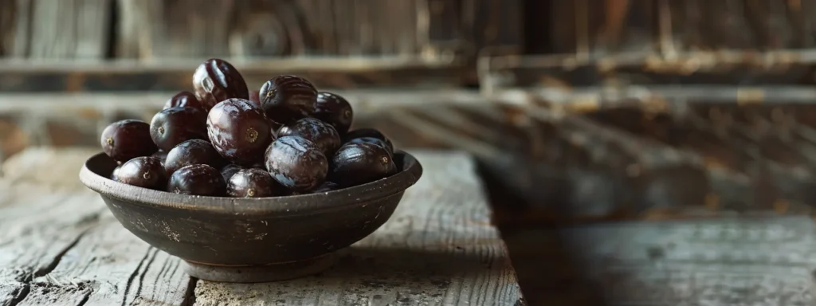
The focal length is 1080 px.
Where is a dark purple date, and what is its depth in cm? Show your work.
Position in the image: (239, 131)
Edges: (217, 104), (263, 159)
Size in pixels = √((263 − 217)² + (159 − 104)²) = 72 px
Actual size ≈ 3.5 cm
Distance = focal length × actual size / size in pixels = 1080 × 3.5 / 72 = 52.5 cm
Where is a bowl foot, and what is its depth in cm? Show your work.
Position in the image: (260, 270)
Edges: (189, 273), (334, 262)
Size in pixels = √((334 − 189)² + (273 − 262)²) = 145 px
Actual size ≈ 7.7 cm
Distance = focal length × actual size / size in pixels = 1080 × 7.7 / 145 = 57.4 cm
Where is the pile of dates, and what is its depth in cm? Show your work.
Position in the image: (248, 139)
Edges: (101, 139), (390, 142)
Size in pixels = √((390 − 101)² + (142 − 139)²) = 289 px
Actual size ≈ 14.6 cm
Distance = focal length × actual size / size in pixels = 1080 × 14.6 / 289 = 54.6 cm
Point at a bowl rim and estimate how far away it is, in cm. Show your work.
Position in the image: (256, 204)
Edges: (92, 190), (417, 179)
Size in pixels = √((417 − 92)² + (190 − 179)²) = 325 px
Actual size ≈ 15.7 cm
Distance = focal length × actual size / size in pixels = 1080 × 15.7 / 325 = 52.2 cm
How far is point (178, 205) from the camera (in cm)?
51.5
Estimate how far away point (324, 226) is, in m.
0.540
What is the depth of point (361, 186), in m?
0.532
